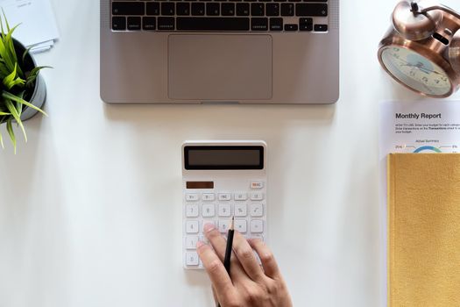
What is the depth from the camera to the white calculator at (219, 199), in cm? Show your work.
Opposite edges: (200, 141), (200, 269)
Actual size across the view ≈ 19.6 cm
Size in the image = 269 − 141 = 128 px
Focal length ≈ 360 px
Distance = focal length × actual size / size in the image = 360 × 19.6 / 128 = 55.1 cm
